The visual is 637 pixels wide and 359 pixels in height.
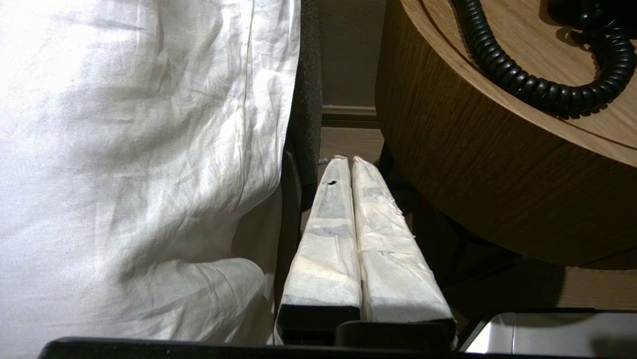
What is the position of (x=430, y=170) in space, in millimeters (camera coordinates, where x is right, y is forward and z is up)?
(107, 320, 15)

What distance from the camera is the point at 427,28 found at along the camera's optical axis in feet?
0.760

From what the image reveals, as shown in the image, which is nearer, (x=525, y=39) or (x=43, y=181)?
(x=43, y=181)

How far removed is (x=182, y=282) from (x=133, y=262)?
35mm

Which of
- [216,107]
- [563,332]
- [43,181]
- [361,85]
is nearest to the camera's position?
[43,181]

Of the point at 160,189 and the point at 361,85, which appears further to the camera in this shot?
the point at 361,85

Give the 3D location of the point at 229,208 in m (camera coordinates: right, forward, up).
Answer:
(-0.059, 0.208, -0.015)

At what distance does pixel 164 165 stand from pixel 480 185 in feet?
0.792

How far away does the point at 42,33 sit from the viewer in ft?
0.472

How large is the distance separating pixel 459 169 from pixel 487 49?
10.2cm

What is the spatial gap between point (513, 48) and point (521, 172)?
9.1 centimetres

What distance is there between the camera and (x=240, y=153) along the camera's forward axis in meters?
0.209

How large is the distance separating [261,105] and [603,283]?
87.1cm

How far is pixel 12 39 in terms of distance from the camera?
140 mm

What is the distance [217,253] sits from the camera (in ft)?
0.745

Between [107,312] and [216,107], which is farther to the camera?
[216,107]

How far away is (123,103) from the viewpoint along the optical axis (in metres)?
0.158

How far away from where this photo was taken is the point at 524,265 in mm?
743

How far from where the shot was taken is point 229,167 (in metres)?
0.202

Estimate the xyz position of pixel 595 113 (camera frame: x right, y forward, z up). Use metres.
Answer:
(0.174, 0.206, 0.045)

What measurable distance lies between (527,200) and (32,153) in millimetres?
306

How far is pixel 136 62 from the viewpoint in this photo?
0.163 meters

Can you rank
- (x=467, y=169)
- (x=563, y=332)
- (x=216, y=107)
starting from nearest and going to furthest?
(x=216, y=107) < (x=467, y=169) < (x=563, y=332)
